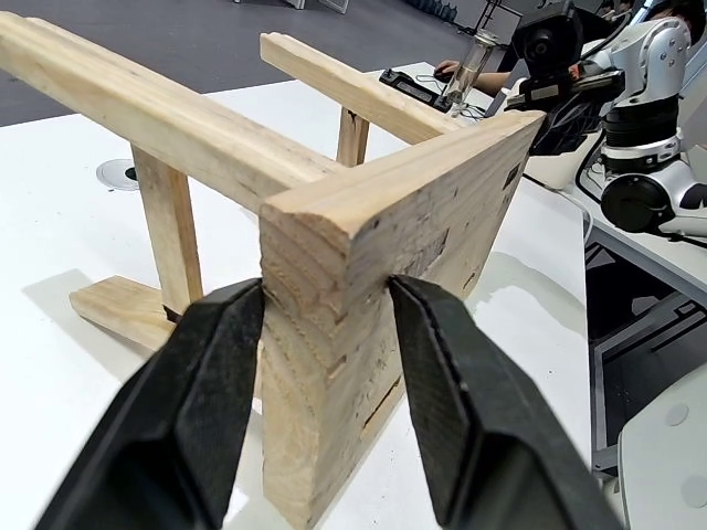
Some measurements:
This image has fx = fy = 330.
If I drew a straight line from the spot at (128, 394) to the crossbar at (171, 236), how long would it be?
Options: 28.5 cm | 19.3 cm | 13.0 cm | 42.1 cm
13.0 cm
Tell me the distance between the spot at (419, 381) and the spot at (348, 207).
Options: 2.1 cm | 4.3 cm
4.3 cm
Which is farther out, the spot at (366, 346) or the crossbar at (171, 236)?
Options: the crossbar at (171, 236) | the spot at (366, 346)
the crossbar at (171, 236)
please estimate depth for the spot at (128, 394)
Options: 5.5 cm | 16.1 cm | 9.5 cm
5.5 cm
